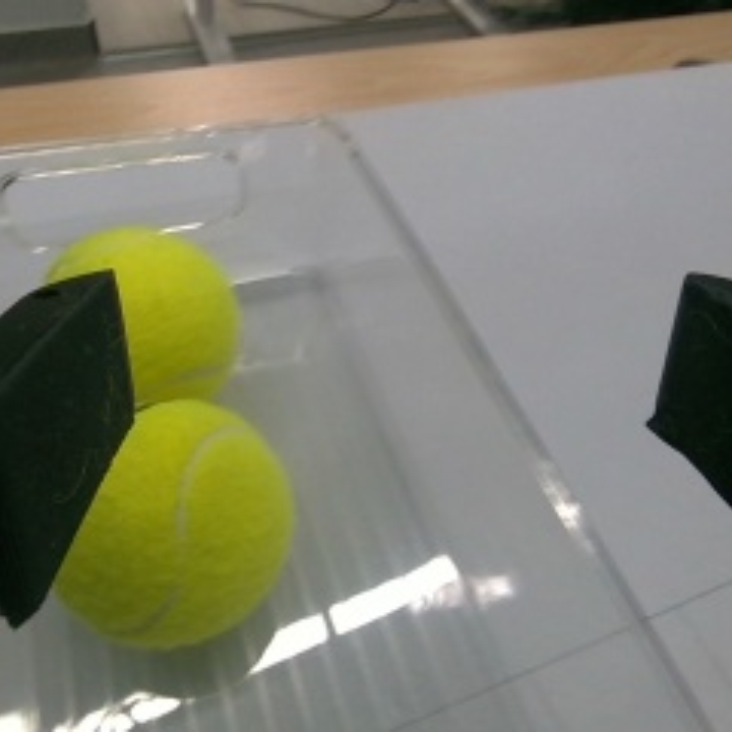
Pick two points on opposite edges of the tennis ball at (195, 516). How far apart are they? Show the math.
Real size ≈ 6.3 cm
Opposite edges: (131, 645), (243, 422)
Apparent size = √((243 - 131)² + (645 - 422)²) = 250 px
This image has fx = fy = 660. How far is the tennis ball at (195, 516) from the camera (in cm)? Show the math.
Distance from the camera = focal length × real size / apparent size = 660 × 6.3 / 250 = 16.6 cm
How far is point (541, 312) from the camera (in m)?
0.297
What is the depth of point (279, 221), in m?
0.281
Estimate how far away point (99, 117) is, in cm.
39.2
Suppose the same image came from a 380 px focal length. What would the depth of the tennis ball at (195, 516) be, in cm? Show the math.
Distance from the camera = focal length × real size / apparent size = 380 × 6.3 / 250 = 9.6 cm
